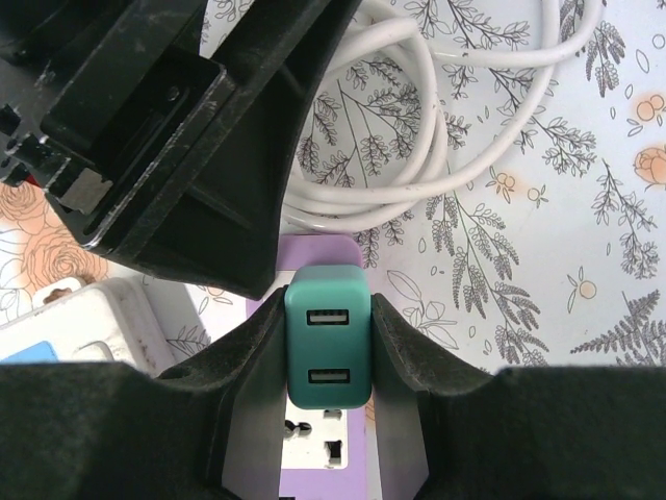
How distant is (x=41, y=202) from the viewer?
7.98 inches

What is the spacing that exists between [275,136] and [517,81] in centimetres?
13.2

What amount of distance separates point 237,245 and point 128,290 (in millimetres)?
81

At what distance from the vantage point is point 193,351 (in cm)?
20.2

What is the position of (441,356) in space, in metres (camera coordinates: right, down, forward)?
(0.023, 0.023, 0.086)

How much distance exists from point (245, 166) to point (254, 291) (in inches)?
2.04

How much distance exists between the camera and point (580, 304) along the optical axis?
0.194 metres

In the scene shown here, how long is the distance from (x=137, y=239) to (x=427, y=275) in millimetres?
138

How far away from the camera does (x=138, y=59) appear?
8.4cm

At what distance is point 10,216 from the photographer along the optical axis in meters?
0.204

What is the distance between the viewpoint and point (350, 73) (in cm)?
19.5

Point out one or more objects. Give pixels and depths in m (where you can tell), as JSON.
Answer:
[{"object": "purple socket strip", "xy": [323, 464]}, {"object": "teal USB charger plug", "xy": [328, 349], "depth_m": 0.114}, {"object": "white cable coil", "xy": [416, 134]}]

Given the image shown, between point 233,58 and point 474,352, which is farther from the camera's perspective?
point 474,352

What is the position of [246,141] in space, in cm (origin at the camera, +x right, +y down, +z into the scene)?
(-2.6, -3.1, 12.0)

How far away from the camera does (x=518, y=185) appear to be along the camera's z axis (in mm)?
194

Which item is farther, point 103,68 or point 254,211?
point 254,211

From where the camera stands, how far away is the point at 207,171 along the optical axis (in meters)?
0.114

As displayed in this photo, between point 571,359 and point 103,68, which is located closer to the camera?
point 103,68
